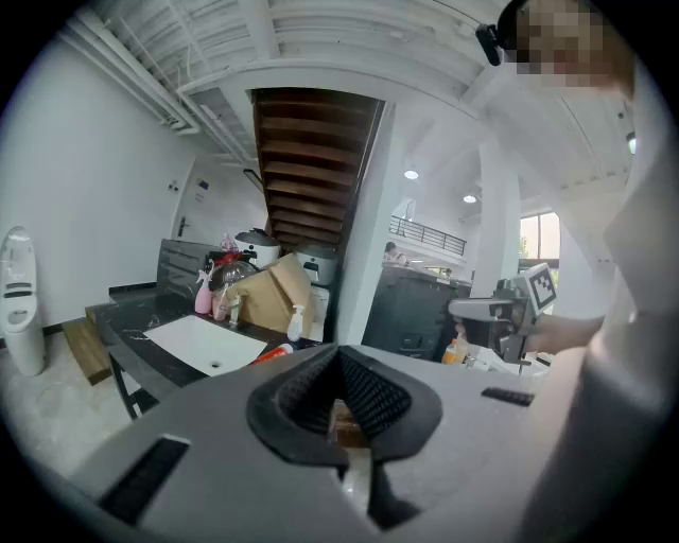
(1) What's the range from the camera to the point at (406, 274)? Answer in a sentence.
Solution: From the viewpoint of this photo, the point at (406, 274) is 105.5 cm away.
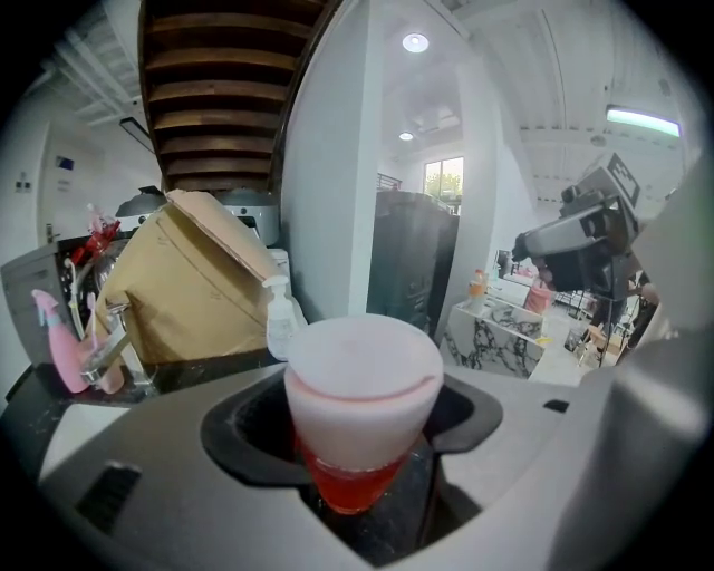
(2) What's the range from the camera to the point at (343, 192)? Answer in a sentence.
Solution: From the viewpoint of this photo, the point at (343, 192) is 65.5 cm away.
